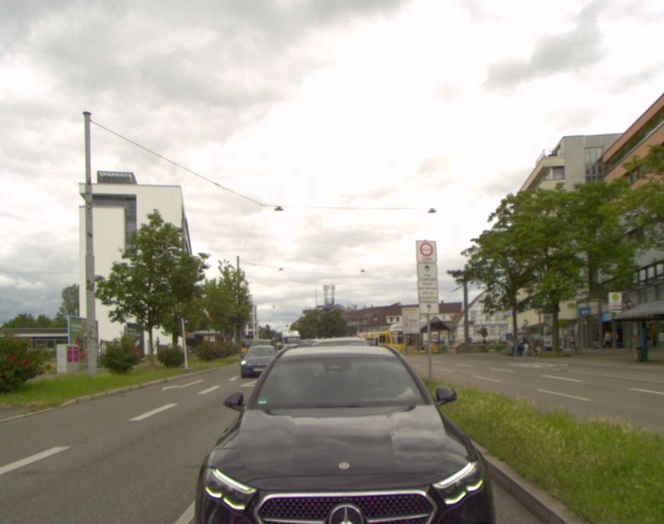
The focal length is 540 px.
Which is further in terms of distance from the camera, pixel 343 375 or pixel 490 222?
pixel 490 222

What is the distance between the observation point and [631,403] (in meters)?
13.4

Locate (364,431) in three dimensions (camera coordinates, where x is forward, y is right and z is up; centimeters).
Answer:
(395, 26, -131)

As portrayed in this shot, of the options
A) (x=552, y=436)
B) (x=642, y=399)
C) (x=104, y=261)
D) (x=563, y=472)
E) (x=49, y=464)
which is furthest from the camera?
(x=104, y=261)

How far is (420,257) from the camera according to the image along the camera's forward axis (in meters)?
14.5

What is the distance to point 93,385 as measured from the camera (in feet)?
57.9

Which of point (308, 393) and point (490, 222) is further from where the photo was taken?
point (490, 222)

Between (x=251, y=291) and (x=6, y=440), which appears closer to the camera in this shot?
(x=6, y=440)

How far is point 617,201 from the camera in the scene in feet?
112

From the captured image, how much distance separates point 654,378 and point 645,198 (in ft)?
41.4

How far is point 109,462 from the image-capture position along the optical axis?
7490 millimetres

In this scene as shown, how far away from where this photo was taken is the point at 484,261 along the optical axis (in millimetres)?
41314

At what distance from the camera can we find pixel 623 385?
1847 centimetres

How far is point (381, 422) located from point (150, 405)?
12.0m

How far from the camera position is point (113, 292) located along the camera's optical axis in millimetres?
27747

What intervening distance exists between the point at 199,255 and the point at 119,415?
18311 mm

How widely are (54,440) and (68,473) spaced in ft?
10.4

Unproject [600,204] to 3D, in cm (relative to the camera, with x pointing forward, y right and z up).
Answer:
(3721, 1820, 366)

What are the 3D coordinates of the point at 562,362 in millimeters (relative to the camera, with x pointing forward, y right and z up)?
(32418, 14306, -6307)

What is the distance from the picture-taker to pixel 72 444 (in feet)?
29.7

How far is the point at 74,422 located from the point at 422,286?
9.18 m

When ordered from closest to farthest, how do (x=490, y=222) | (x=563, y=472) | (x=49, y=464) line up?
(x=563, y=472)
(x=49, y=464)
(x=490, y=222)

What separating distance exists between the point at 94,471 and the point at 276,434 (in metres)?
4.43
